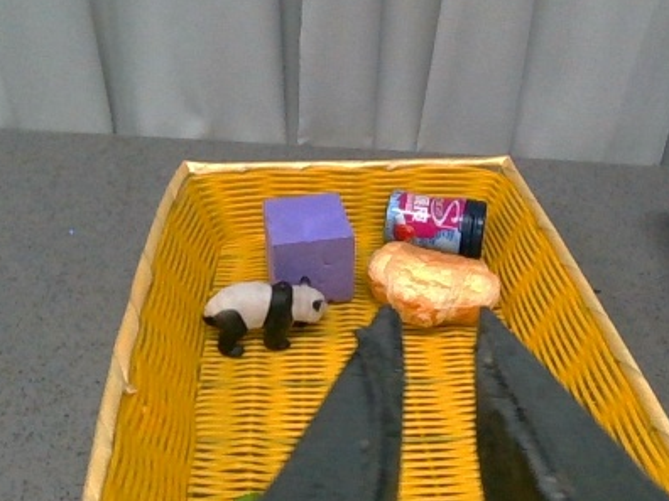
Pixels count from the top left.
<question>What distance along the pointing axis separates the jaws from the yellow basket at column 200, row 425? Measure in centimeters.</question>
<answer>20.3 cm.</answer>
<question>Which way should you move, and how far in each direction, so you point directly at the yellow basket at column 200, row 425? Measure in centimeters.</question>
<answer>Left by 10.9 cm, down by 24.8 cm.</answer>
